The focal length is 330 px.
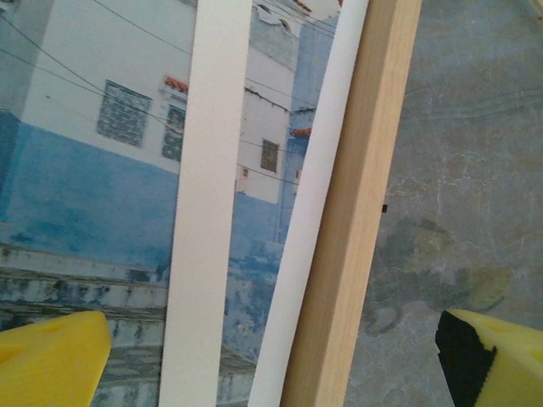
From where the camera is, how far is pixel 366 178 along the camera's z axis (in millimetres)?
160

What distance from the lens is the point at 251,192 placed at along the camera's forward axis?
0.502ft

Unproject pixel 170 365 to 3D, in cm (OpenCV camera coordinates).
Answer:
(-3.9, 6.6, 13.6)

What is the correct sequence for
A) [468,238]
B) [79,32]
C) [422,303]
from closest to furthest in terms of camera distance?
[79,32]
[422,303]
[468,238]

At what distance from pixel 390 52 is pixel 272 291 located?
133 millimetres

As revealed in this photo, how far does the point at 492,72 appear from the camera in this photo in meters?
0.265

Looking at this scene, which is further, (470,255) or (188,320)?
(470,255)

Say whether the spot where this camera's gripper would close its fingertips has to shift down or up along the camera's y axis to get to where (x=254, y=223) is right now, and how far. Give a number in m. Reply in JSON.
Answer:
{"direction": "up", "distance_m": 0.026}

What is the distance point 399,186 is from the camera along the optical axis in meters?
0.210

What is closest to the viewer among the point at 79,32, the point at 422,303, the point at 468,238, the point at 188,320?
the point at 79,32

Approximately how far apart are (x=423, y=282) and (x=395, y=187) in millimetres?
72

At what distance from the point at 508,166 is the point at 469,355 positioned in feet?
0.881

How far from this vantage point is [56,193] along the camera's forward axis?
0.375ft

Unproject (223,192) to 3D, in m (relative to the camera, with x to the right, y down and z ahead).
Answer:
(-0.019, -0.005, 0.146)

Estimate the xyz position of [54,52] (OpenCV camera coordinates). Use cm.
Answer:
(-7.3, -5.2, 11.3)

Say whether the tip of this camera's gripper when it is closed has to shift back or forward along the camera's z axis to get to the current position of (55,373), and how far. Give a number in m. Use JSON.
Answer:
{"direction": "back", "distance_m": 0.019}

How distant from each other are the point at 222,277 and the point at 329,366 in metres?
0.064

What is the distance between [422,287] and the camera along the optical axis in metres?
0.226

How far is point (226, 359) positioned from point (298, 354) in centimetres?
3.6

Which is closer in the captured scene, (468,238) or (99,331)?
(99,331)

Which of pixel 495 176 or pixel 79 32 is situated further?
pixel 495 176

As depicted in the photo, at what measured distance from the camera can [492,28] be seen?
0.262 m

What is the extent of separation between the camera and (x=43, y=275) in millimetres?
113

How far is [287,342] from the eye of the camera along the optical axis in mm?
165

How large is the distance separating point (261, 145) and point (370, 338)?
135 millimetres

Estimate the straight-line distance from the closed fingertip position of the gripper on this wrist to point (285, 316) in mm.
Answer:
74

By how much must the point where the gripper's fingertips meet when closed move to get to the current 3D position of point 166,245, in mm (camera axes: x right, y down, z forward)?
(-42, -18, 41)
